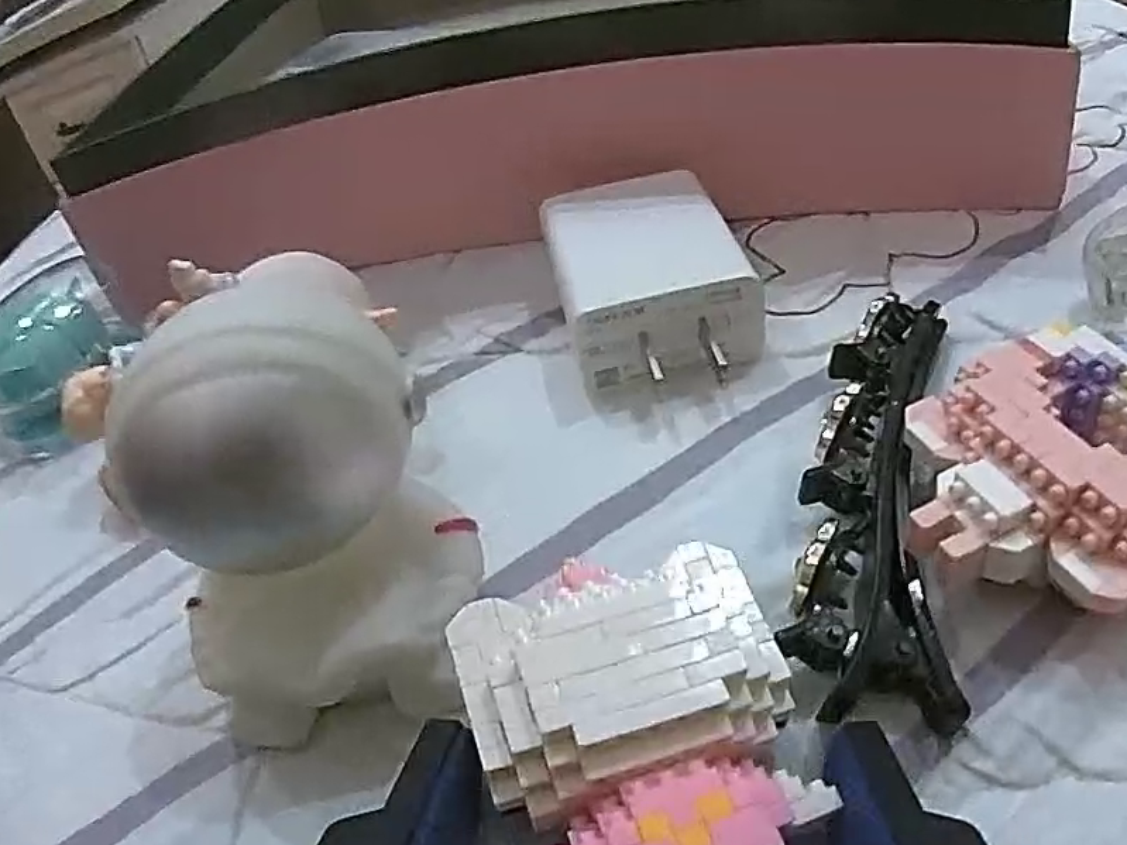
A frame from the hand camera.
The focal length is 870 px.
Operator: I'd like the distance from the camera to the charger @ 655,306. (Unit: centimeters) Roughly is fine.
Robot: roughly 17 centimeters
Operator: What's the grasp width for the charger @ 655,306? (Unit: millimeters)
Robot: roughly 38 millimeters
